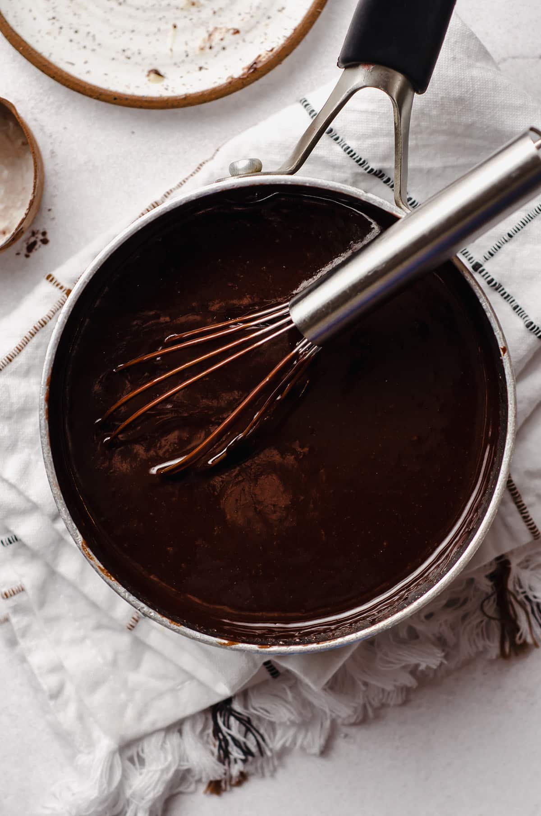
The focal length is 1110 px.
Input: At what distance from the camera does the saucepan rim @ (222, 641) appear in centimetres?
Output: 42.4 cm
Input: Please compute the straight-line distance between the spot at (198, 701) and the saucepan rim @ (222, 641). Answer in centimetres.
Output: 7.9 cm
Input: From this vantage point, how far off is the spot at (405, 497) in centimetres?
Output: 43.2 cm
